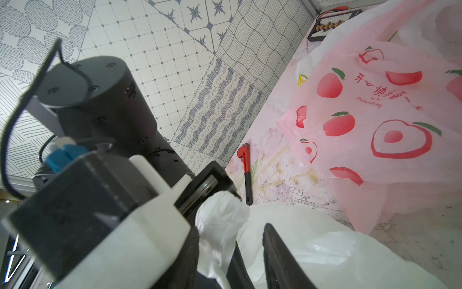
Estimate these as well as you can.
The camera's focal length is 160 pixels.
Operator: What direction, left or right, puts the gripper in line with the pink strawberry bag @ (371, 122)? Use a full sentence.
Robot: Relative to my fingers, the pink strawberry bag @ (371, 122) is on my right.
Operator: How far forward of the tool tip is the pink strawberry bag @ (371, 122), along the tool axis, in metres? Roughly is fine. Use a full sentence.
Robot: In the pointing direction, the distance still to close between the jaws and the pink strawberry bag @ (371, 122) is 0.19m.
